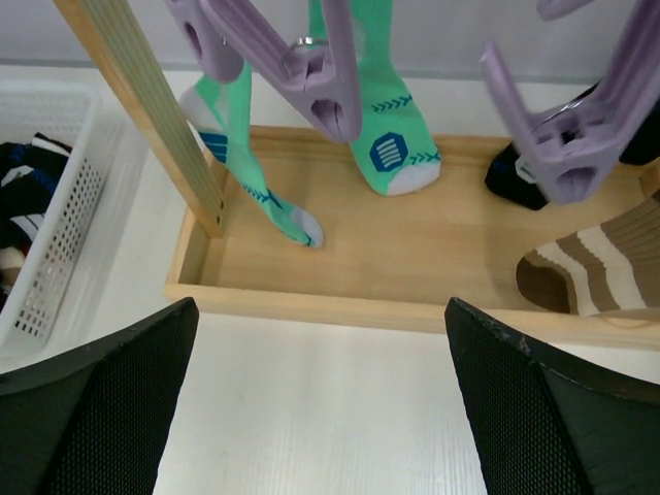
If the mint-green ribbed sock at (395, 152) rolls and bumps the black sock at (507, 183), does the black sock at (507, 183) get pushed left or right as the camera sees it?

right

With y measured upward from the image's bottom edge, is the y of the black sock at (507, 183) greater than the y of the brown striped sock at (594, 258)?

yes

If y increases upward from the bottom of the image, is the y of the mint-green ribbed sock at (395, 152) minus the y of the brown striped sock at (594, 258) positive or negative?

positive

Assuming the mint-green ribbed sock at (395, 152) and the brown striped sock at (594, 258) were identical in real size, which would cover more pixels, the mint-green ribbed sock at (395, 152) or the brown striped sock at (594, 258)?

the brown striped sock

If you trim the photo inward from its left edge, which gets cut off first, the black sock at (507, 183) or the mint-green ribbed sock at (395, 152)?

the mint-green ribbed sock

Towing the brown striped sock at (594, 258) and the black sock at (507, 183) away from the lens together, is the brown striped sock at (594, 258) the trailing one?

yes

